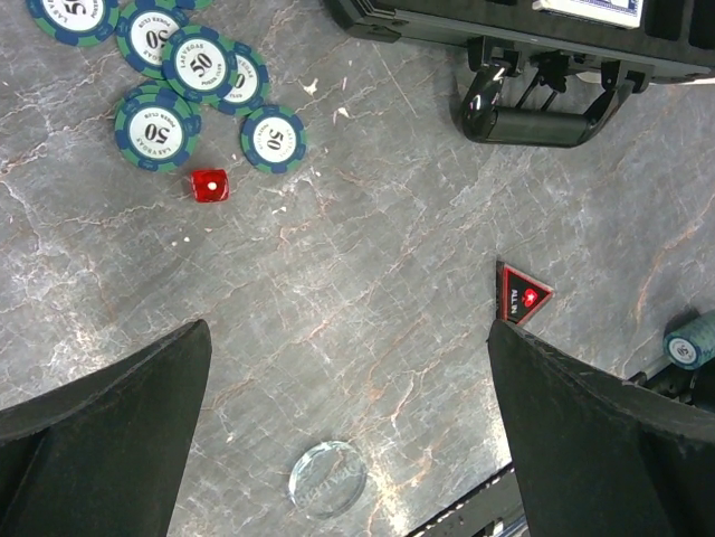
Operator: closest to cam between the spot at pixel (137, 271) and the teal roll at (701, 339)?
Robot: The spot at pixel (137, 271).
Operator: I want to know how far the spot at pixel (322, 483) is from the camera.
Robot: 34.5cm.
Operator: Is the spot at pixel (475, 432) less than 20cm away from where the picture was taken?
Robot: Nope.
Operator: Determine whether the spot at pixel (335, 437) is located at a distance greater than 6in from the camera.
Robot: Yep.
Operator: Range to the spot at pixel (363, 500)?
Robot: 37.0cm.
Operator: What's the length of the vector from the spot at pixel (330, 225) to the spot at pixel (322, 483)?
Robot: 18.4cm.
